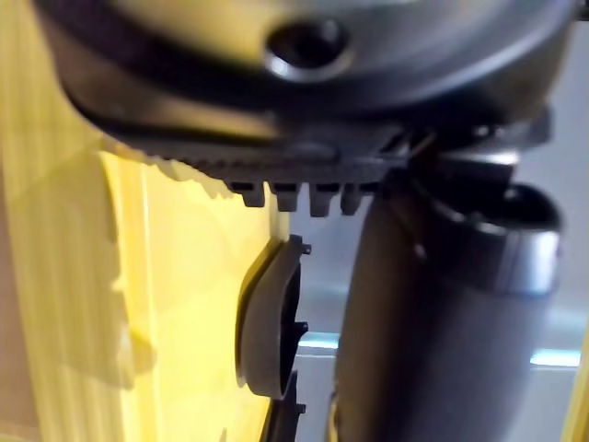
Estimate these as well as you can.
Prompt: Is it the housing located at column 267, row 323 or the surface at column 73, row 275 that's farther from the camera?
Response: The housing located at column 267, row 323.

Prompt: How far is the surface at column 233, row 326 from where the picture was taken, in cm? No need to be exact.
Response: 26 cm.

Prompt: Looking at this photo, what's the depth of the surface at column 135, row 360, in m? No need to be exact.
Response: 0.12 m.

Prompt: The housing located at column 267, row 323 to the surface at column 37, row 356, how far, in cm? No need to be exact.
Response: 17 cm.

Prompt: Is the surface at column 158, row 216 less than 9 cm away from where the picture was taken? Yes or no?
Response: No.

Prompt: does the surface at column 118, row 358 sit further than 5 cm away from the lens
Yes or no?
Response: Yes.

